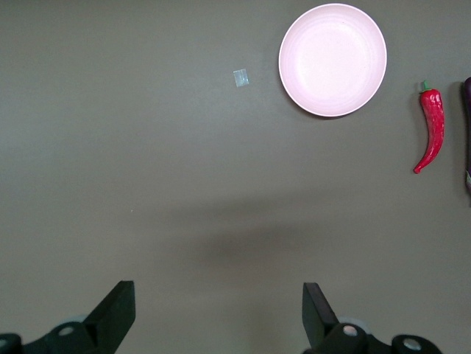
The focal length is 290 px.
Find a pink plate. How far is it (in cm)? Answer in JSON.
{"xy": [333, 51], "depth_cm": 53.1}
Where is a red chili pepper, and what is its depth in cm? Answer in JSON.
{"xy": [430, 99], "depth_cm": 52.4}
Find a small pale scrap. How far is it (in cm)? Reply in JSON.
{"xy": [241, 77], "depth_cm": 54.6}
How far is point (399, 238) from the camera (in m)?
0.587
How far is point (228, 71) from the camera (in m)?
0.545
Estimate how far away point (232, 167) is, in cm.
57.2
